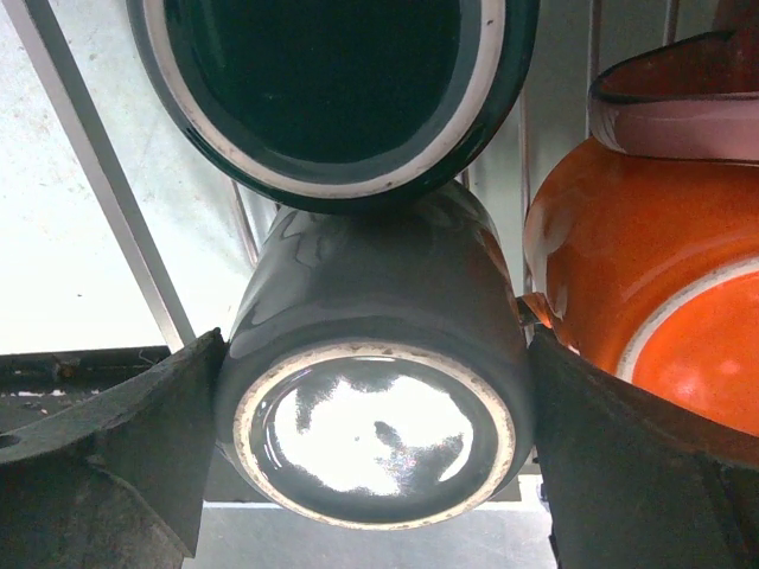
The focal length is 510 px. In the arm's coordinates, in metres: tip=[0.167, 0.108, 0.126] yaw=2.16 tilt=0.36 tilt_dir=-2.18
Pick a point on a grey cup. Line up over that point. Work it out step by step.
Grey cup: at (375, 439)
Where the gripper would land: (378, 342)
Error right in the image: about 0.004 m
Error up in the image: about 0.001 m
Image right, in the arm's axes = (cos(yaw), sin(yaw)) = (cos(2.16), sin(2.16)) = (-0.556, 0.831)
Image up, in the arm's axes = (-sin(yaw), cos(yaw)) = (-0.831, -0.556)
Move = error right * image right + error up * image up = 0.004 * (-0.556, 0.831) + 0.001 * (-0.831, -0.556) = (-0.003, 0.003) m
New position = tip + move = (0.167, 0.108) + (-0.003, 0.003) = (0.164, 0.111) m
Length of the move = sqrt((-0.003)^2 + 0.003^2) = 0.004 m
Lined up before moving (within 0.02 m)? 0.004 < 0.02, so yes
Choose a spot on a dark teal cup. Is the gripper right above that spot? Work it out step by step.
Dark teal cup: at (329, 83)
Where the gripper would land: (378, 342)
Error right in the image: about -0.008 m
Error up in the image: about 0.074 m
Image right, in the arm's axes = (cos(yaw), sin(yaw)) = (cos(2.16), sin(2.16)) = (-0.556, 0.831)
Image up, in the arm's axes = (-sin(yaw), cos(yaw)) = (-0.831, -0.556)
Move = error right * image right + error up * image up = -0.008 * (-0.556, 0.831) + 0.074 * (-0.831, -0.556) = (-0.057, -0.048) m
New position = tip + move = (0.167, 0.108) + (-0.057, -0.048) = (0.110, 0.060) m
Length of the move = sqrt((-0.057)^2 + (-0.048)^2) = 0.075 m
Lined up (within 0.02 m)? 0.075 >= 0.02, so no
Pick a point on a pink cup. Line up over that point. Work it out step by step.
Pink cup: at (754, 107)
Where the gripper would land: (378, 342)
Error right in the image: about 0.079 m
Error up in the image: about 0.070 m
Image right, in the arm's axes = (cos(yaw), sin(yaw)) = (cos(2.16), sin(2.16)) = (-0.556, 0.831)
Image up, in the arm's axes = (-sin(yaw), cos(yaw)) = (-0.831, -0.556)
Move = error right * image right + error up * image up = 0.079 * (-0.556, 0.831) + 0.070 * (-0.831, -0.556) = (-0.102, 0.027) m
New position = tip + move = (0.167, 0.108) + (-0.102, 0.027) = (0.065, 0.135) m
Length of the move = sqrt((-0.102)^2 + 0.027^2) = 0.106 m
Lined up before moving (within 0.02 m)? 0.106 >= 0.02, so no
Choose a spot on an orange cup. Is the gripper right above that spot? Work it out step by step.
Orange cup: at (707, 272)
Where the gripper would land: (378, 342)
Error right in the image: about 0.076 m
Error up in the image: about 0.036 m
Image right, in the arm's axes = (cos(yaw), sin(yaw)) = (cos(2.16), sin(2.16)) = (-0.556, 0.831)
Image up, in the arm's axes = (-sin(yaw), cos(yaw)) = (-0.831, -0.556)
Move = error right * image right + error up * image up = 0.076 * (-0.556, 0.831) + 0.036 * (-0.831, -0.556) = (-0.072, 0.043) m
New position = tip + move = (0.167, 0.108) + (-0.072, 0.043) = (0.095, 0.151) m
Length of the move = sqrt((-0.072)^2 + 0.043^2) = 0.084 m
Lined up (within 0.02 m)? 0.084 >= 0.02, so no
